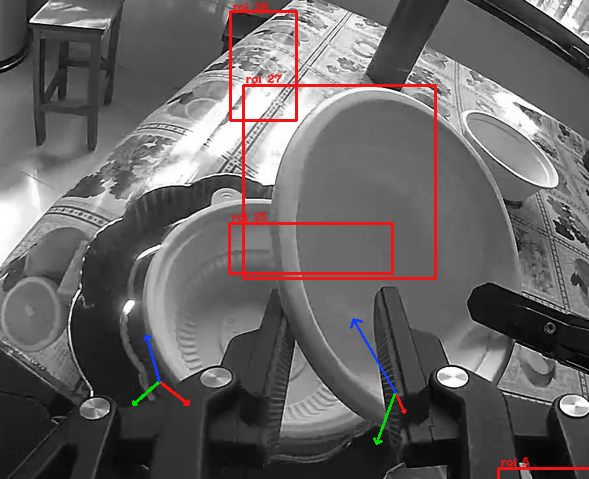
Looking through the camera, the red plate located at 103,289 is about 191 millimetres away.
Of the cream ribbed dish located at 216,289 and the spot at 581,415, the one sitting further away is the cream ribbed dish located at 216,289.
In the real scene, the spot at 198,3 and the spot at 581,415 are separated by 1681 millimetres, point to point.
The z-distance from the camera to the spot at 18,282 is 207 millimetres.
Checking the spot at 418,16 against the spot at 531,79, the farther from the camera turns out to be the spot at 531,79.
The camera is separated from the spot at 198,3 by 1378 millimetres.
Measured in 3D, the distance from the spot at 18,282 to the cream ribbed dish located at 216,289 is 126 millimetres.
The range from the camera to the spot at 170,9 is 1415 millimetres.
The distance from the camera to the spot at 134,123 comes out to 1458 millimetres.
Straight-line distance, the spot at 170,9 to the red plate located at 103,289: 1599 millimetres.
